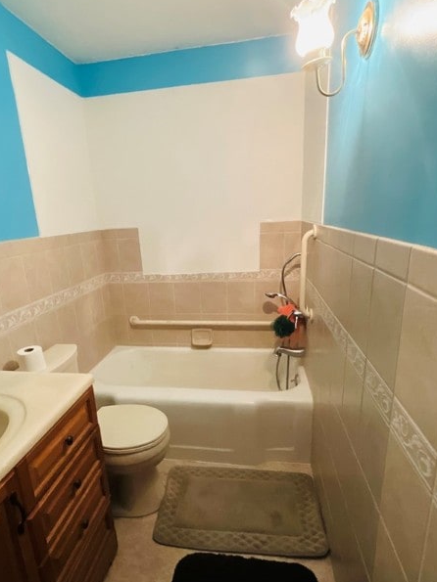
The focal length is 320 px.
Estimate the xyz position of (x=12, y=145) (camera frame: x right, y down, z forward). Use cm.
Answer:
(-100, -70, 154)

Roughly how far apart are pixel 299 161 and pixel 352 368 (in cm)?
155

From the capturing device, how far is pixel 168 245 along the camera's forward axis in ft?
7.73

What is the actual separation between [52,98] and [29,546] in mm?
2161

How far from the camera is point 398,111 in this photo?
784 millimetres

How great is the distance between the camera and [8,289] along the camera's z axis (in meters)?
1.44

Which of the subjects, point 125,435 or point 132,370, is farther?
point 132,370

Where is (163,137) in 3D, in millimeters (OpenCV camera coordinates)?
(-384, -1029, 2232)

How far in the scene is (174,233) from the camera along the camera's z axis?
234 centimetres

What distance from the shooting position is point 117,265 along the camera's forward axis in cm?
243

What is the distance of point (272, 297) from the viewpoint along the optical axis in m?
2.32

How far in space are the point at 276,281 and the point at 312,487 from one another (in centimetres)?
130

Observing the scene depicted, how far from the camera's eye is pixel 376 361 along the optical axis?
33.0 inches

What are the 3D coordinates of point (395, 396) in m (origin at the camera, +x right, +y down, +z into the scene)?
(0.39, 0.24, 0.72)

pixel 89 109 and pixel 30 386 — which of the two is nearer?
pixel 30 386

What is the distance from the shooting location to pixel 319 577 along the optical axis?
1.20m

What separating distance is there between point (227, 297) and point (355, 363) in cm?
142

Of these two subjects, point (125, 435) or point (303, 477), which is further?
point (303, 477)

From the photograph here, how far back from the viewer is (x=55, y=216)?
6.09 feet

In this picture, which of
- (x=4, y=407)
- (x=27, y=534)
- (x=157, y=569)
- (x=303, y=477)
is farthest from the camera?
(x=303, y=477)

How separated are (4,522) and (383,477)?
0.93 meters

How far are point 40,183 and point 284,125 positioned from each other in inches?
59.5

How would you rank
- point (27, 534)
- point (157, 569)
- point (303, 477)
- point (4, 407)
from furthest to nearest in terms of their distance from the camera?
point (303, 477)
point (157, 569)
point (4, 407)
point (27, 534)
